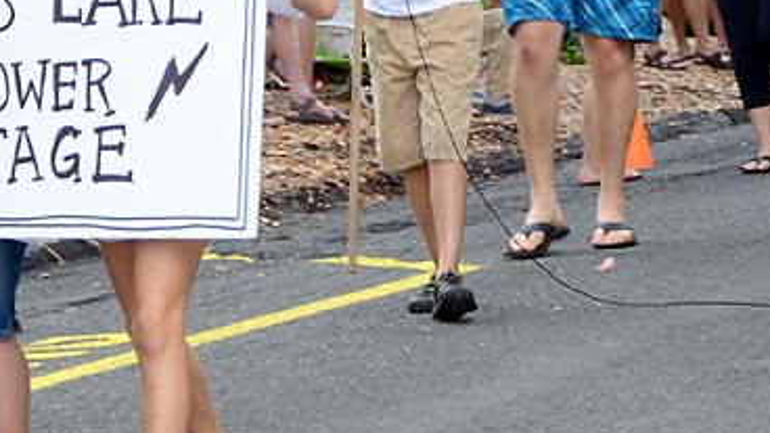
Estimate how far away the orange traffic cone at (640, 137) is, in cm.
1309.4
